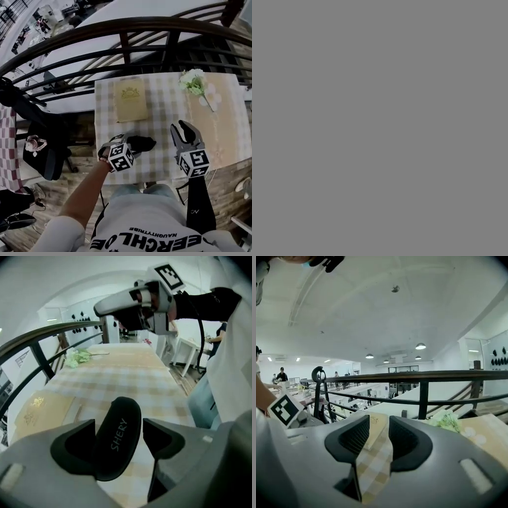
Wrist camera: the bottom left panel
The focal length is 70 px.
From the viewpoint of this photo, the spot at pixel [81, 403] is 19.7 centimetres away.
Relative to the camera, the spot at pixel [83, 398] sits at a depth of 20.9 centimetres.
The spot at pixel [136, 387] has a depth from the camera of 25.4 centimetres.
